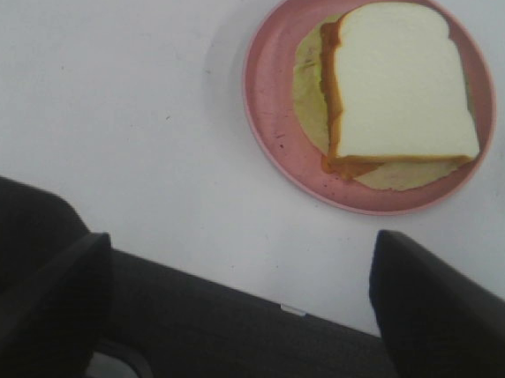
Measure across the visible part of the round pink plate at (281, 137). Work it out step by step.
Actual span ≈ 20.4 cm
Edges: (254, 38), (484, 153)
Span in the image = sqrt((484 - 254)^2 + (153 - 38)^2) = 257 px
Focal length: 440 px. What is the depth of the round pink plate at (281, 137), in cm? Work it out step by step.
Distance from the camera = focal length * actual span / span in the image = 440 * 20.4 / 257 = 34.9 cm
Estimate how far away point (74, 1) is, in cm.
39.7
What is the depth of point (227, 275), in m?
0.337
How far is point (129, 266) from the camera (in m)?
0.338
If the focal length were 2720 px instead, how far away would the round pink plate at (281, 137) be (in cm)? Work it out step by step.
Distance from the camera = focal length * actual span / span in the image = 2720 * 20.4 / 257 = 215.9 cm
